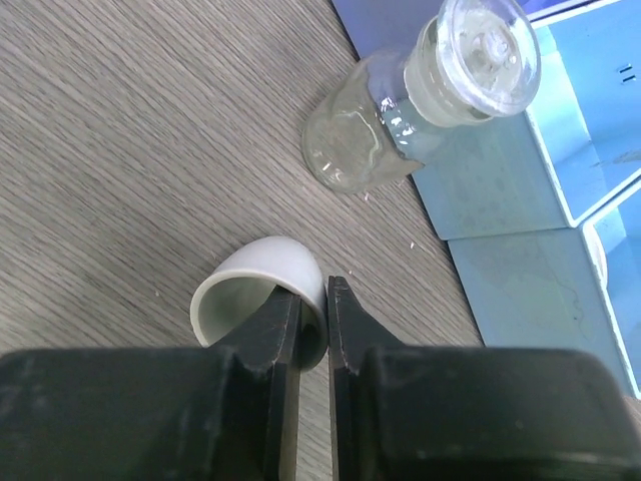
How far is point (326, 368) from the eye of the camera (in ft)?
0.560

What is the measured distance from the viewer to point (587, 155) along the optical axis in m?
0.249

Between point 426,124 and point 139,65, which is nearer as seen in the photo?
point 426,124

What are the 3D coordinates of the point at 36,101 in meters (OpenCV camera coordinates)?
(-0.099, -0.048, 0.135)

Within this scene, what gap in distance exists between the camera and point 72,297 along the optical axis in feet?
0.438

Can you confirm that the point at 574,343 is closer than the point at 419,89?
No

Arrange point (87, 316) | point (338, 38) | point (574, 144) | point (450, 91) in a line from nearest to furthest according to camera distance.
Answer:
point (450, 91) < point (87, 316) < point (338, 38) < point (574, 144)

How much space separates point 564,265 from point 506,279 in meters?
0.030

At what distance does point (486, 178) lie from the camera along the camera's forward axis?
0.161 m

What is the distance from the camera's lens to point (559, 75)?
25.9 centimetres

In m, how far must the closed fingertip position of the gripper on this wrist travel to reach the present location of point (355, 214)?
0.050

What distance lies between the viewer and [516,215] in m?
0.157

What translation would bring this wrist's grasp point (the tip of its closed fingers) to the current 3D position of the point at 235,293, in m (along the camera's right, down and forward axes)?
(-0.030, 0.002, 0.001)

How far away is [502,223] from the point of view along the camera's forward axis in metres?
0.165

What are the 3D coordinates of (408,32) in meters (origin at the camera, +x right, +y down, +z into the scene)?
(0.036, -0.086, 0.162)

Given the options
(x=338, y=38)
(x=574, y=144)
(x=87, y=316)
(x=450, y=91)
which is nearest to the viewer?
(x=450, y=91)

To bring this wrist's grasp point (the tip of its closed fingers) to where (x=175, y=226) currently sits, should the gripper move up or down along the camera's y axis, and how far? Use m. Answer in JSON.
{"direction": "up", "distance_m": 0.023}

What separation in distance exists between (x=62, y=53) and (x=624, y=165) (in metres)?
0.239

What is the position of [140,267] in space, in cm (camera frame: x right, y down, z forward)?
(-6.7, 1.0, 14.4)

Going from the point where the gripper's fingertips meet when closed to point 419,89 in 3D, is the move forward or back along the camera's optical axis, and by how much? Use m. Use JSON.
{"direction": "back", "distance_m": 0.034}

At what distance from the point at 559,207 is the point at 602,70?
17.0 cm

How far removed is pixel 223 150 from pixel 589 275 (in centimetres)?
14.9

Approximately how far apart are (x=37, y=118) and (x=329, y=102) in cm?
10.4

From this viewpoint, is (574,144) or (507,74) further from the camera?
(574,144)

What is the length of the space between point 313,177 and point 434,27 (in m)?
0.084

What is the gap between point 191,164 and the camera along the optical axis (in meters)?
0.155

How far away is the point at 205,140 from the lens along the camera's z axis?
15.9 cm
